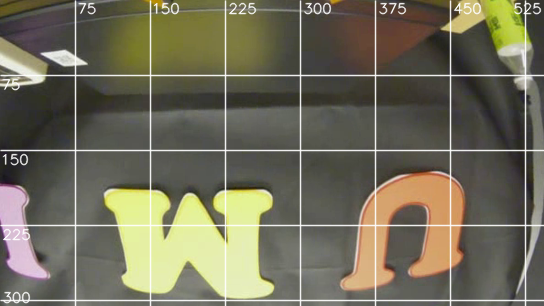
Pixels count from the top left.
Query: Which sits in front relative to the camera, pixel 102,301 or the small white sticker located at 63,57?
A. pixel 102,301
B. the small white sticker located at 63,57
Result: B
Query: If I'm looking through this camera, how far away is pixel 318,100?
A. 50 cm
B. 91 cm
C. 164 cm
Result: A
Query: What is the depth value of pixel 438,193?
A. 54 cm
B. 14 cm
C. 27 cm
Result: A
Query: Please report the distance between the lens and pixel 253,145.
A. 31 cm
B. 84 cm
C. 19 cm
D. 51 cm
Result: D
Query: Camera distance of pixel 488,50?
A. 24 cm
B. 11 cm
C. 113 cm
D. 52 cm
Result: D
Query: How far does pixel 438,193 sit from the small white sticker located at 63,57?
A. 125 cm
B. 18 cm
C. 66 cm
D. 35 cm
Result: C
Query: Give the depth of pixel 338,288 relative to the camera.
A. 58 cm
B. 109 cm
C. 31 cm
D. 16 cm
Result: A
